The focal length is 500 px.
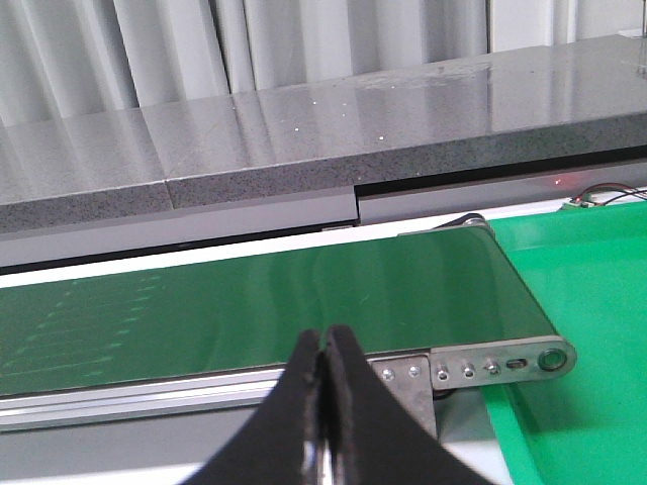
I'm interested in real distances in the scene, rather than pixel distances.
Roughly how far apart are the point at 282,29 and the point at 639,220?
0.856m

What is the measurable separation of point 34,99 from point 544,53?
1.158 meters

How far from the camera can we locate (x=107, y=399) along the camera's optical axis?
0.313 meters

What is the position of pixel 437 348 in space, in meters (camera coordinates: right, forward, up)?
(0.069, 0.293, -0.069)

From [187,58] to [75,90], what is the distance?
28.5 centimetres

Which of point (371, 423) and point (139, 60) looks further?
point (139, 60)

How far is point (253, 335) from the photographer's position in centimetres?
33.3

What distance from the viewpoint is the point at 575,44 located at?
3.417 ft

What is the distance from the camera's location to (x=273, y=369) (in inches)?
11.89

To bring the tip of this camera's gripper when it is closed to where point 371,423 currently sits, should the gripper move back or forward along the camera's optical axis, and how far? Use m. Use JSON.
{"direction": "back", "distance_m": 0.042}

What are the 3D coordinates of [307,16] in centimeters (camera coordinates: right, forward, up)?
(-2.7, 111.1, 47.5)

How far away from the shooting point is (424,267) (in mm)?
378

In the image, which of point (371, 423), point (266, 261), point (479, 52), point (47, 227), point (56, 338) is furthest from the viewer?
point (479, 52)

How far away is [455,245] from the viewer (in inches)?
15.77

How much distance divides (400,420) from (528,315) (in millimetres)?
259

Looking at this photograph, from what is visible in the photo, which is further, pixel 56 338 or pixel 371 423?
pixel 56 338

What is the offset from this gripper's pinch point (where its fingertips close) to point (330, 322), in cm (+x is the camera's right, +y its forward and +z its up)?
(0.4, 21.7, -3.0)

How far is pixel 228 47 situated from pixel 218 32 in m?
0.040

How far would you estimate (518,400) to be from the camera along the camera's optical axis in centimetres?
33.5

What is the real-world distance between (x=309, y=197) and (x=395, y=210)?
0.110m

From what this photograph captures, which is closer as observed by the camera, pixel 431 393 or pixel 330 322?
pixel 431 393

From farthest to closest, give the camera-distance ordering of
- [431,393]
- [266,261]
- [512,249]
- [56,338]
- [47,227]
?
[47,227], [512,249], [266,261], [56,338], [431,393]

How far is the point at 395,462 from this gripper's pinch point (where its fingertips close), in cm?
5.2

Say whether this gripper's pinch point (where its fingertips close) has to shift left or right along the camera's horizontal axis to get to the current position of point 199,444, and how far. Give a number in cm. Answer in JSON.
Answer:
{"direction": "left", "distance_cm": 8.7}

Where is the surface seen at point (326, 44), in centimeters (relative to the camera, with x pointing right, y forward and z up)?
(1.3, 112.1, 41.7)

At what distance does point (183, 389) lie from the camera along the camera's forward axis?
0.310 metres

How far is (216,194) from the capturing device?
0.602 meters
